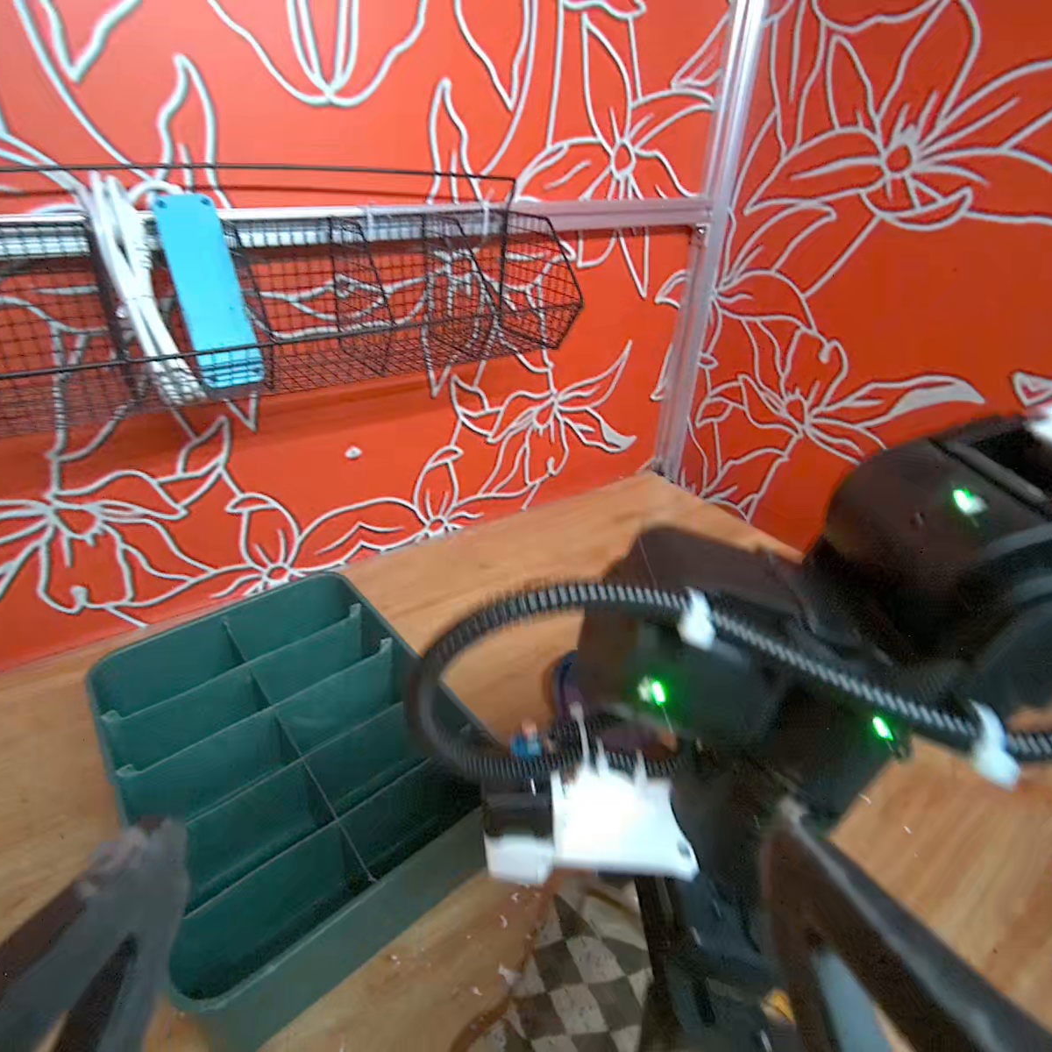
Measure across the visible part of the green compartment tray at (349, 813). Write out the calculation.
Physical size ≈ 30.6 cm
Edge pixels: (215, 615), (353, 969)
Apparent size = sqrt((353 - 215)^2 + (969 - 615)^2) = 380 px
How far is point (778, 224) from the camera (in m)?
0.816
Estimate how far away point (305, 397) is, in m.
0.694
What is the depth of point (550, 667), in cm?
62.7
